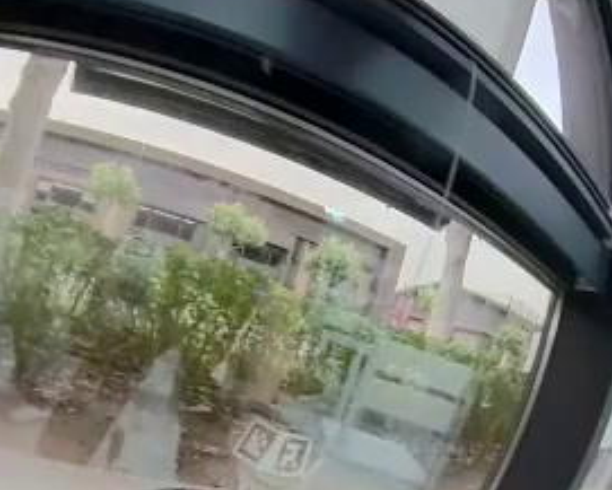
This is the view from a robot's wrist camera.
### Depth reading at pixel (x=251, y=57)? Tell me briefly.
Seen from the camera, pixel (x=251, y=57) lies at a depth of 24.0 cm.

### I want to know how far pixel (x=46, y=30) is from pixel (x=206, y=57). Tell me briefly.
Between pixel (x=46, y=30) and pixel (x=206, y=57), the distance is 12.6 cm.

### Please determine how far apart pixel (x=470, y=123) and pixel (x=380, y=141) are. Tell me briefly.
The actual distance between pixel (x=470, y=123) and pixel (x=380, y=141) is close to 8.3 cm.

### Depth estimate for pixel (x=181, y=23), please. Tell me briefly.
The range from the camera to pixel (x=181, y=23) is 20.9 cm.

